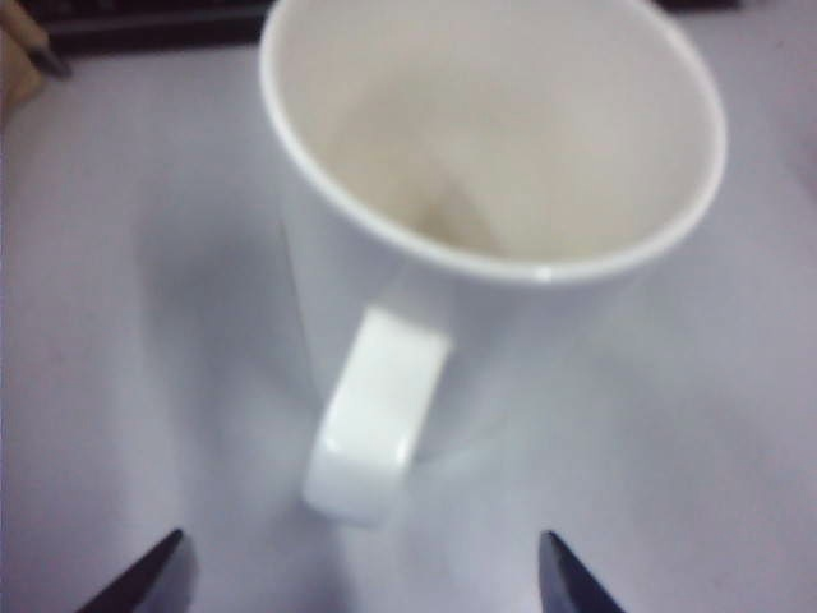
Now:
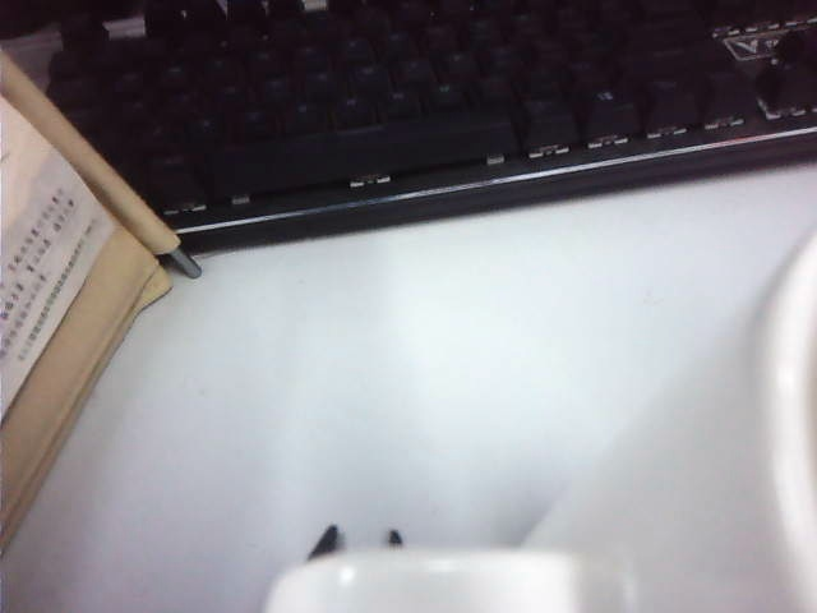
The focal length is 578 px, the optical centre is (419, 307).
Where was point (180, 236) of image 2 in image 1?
[49, 37]
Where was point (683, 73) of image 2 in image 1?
out of view
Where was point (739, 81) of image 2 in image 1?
out of view
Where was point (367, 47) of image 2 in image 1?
out of view
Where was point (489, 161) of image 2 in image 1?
out of view
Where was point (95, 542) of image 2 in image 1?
[4, 282]
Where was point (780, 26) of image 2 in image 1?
out of view
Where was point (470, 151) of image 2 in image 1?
out of view
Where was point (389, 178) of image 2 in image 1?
out of view
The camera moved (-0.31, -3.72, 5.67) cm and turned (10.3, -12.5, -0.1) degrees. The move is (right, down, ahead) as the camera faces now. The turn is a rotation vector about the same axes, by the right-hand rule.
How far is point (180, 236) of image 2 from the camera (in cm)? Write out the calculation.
Match in image 1: (49, 37)
Lens distortion: small
With the camera's turn undone = (49, 37) rotated by (-10.3, 12.5, 0.1) degrees = (223, 175)
Parallax in y = 175 - 236 = -61 px
Pixels from centre = 175 - 307 = -132 px
Depth = (focal length * move down - pixels from centre * move ahead) / parallax = (578 * (-3.72) - (-132) * 5.67) / (-61) = (-2150.16 - (-748.44)) / (-61) = -1401.72 / (-61) = 23.0 cm
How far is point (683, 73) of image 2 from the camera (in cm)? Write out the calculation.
Match in image 1: out of view, so can't triangulate
Depth ≈ 23.4 cm
